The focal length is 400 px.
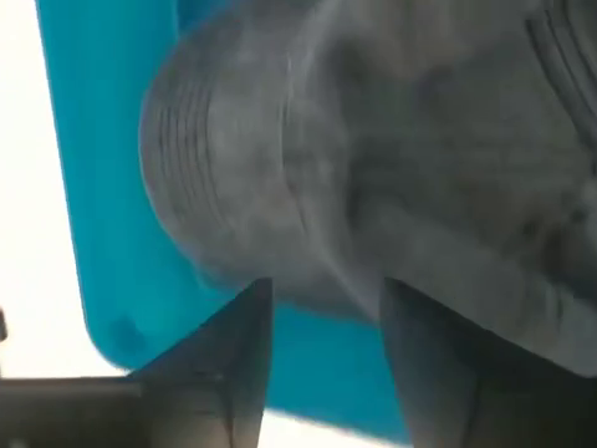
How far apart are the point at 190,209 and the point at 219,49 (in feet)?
0.221

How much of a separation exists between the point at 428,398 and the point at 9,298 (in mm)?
350

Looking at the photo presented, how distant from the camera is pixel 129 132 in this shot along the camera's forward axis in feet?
0.596

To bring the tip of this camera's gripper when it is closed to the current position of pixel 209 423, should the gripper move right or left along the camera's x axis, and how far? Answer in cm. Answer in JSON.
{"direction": "left", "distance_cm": 2.0}

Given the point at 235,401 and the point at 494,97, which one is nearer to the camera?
the point at 235,401

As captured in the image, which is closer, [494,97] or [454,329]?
[454,329]

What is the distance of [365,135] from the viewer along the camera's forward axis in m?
0.148

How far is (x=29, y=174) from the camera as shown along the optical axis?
27.2 cm

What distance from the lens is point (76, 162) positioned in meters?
0.162

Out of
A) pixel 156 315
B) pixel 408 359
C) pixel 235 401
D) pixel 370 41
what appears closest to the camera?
pixel 235 401

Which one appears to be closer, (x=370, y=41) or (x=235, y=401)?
(x=235, y=401)

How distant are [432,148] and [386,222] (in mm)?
33

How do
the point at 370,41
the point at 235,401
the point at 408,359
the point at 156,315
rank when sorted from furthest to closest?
the point at 156,315
the point at 370,41
the point at 408,359
the point at 235,401

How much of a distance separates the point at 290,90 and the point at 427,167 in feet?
0.192

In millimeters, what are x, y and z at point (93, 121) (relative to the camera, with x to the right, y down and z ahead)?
(-86, -43, 166)

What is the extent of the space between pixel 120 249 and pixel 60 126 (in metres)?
0.060

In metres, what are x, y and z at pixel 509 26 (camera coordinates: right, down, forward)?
(0.073, -0.068, 0.138)

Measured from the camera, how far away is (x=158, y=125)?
0.559 ft

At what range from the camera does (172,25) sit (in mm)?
194

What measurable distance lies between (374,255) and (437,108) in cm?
5.9

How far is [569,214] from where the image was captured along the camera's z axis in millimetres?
148

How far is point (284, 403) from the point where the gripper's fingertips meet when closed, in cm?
6.1

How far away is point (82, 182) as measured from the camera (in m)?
0.165

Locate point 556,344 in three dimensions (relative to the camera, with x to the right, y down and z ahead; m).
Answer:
(0.091, 0.042, 0.141)

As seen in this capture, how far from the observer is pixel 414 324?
0.082m

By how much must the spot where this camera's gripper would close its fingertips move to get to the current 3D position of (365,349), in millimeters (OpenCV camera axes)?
(19, 33, 60)

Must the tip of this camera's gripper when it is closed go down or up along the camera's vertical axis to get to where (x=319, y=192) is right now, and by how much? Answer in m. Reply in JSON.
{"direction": "up", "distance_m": 0.031}
